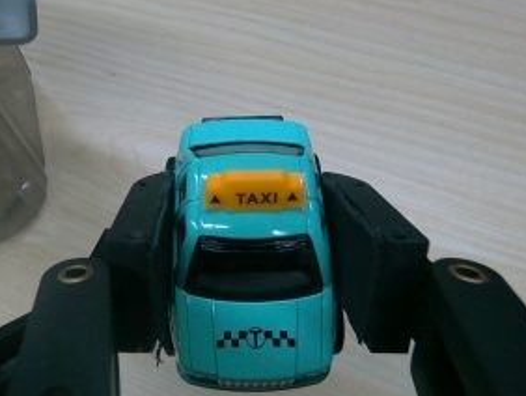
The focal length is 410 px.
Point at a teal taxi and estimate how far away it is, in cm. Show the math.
Pixel: (252, 262)
Edge pixels: (174, 254), (327, 254)
Size in the image = 327 − 174 = 153 px
Actual size ≈ 3.0 cm
Depth = focal length × actual size / size in the image = 410 × 3.0 / 153 = 8.0 cm
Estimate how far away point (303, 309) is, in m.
0.075
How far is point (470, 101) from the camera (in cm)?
23.0
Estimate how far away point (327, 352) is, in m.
0.076
